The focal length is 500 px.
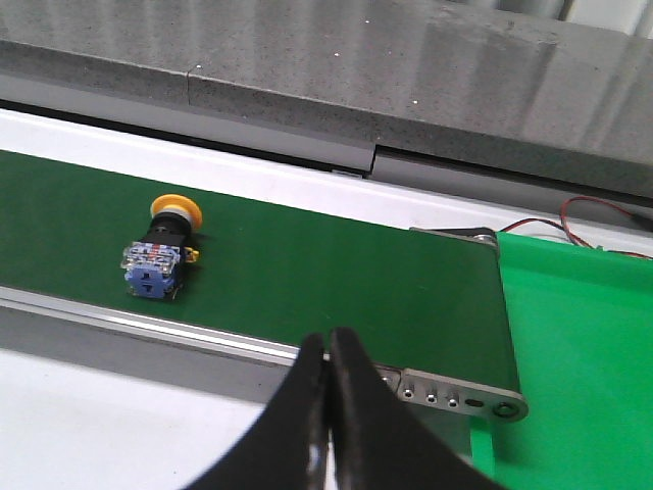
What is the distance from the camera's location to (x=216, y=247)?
0.391 meters

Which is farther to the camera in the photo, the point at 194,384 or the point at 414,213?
the point at 414,213

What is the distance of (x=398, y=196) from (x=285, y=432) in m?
0.550

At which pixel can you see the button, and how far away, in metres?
[164,250], 0.340 metres

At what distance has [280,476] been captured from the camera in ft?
0.204

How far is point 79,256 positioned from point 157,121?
0.998 ft

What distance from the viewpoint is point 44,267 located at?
35.2cm

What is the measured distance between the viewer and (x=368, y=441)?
0.070m

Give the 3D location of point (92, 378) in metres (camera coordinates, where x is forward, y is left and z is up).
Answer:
(0.370, 0.168, -0.106)

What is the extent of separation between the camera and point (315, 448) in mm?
71

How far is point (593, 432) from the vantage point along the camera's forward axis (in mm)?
380

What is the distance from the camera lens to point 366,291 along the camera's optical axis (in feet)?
1.229

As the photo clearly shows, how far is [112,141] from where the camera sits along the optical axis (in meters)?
0.621

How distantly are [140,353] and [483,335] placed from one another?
0.257 metres

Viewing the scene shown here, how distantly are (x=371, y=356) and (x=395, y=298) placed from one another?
5.9 cm

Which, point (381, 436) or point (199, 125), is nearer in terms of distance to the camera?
point (381, 436)

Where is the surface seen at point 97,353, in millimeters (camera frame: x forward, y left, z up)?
(386, 172, -92)

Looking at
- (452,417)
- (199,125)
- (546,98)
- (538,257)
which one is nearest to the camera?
(452,417)
